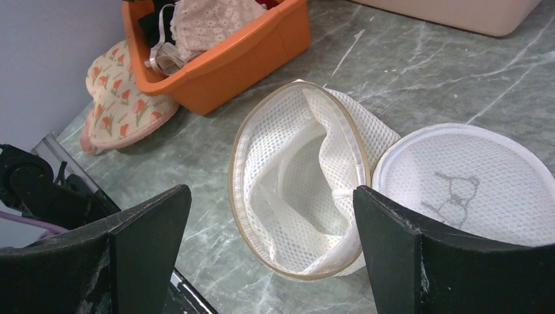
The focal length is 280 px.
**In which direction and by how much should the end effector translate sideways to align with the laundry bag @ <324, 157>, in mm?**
48 to the right

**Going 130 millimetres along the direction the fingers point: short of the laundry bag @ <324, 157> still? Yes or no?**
No

